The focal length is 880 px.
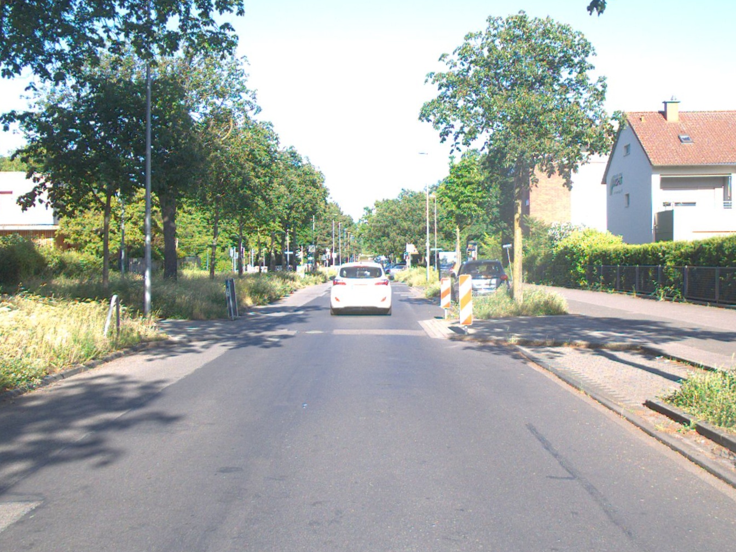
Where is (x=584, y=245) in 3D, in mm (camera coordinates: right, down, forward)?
(9816, -1326, 39881)

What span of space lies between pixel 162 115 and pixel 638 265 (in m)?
17.9

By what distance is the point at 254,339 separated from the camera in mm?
17872

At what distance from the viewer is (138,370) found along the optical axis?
13047mm

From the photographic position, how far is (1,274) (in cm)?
3902

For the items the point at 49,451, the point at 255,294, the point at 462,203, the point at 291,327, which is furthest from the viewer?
the point at 462,203

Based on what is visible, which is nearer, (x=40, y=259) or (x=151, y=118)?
(x=151, y=118)

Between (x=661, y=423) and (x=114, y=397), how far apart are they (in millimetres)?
6100

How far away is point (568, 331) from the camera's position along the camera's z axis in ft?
59.0

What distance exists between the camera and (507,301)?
24.5m

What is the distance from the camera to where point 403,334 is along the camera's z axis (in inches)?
737

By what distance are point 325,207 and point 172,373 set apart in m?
65.5

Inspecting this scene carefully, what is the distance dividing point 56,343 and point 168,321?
788 centimetres

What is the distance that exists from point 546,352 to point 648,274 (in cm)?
1791

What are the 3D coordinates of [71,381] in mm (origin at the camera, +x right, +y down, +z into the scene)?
(-4003, 1356, 12077)

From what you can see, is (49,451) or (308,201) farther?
(308,201)

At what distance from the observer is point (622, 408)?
31.1ft

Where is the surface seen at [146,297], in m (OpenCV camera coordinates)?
(-6.09, 0.57, 24.46)

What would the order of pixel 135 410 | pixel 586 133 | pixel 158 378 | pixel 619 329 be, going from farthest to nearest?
1. pixel 586 133
2. pixel 619 329
3. pixel 158 378
4. pixel 135 410

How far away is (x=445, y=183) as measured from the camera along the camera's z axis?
42.5 meters

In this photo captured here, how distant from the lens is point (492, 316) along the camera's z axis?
75.6 feet

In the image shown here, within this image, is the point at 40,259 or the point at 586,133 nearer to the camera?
the point at 586,133

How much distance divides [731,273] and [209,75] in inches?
708
